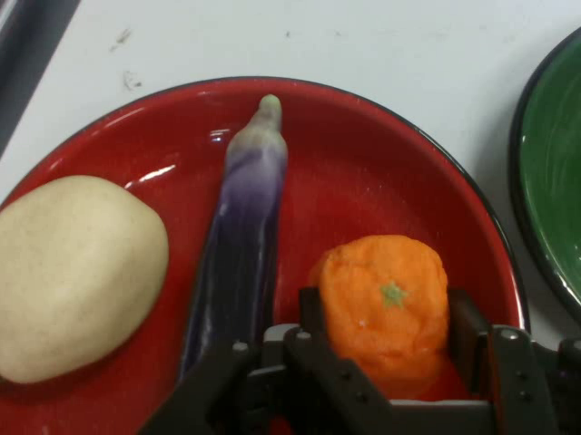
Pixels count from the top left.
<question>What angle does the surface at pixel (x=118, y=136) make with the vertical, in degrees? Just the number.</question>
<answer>22</answer>
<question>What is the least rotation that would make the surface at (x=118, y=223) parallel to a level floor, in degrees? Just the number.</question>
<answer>44</answer>
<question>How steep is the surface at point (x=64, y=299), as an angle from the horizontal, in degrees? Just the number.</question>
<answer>36</answer>
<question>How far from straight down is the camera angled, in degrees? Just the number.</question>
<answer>26</answer>
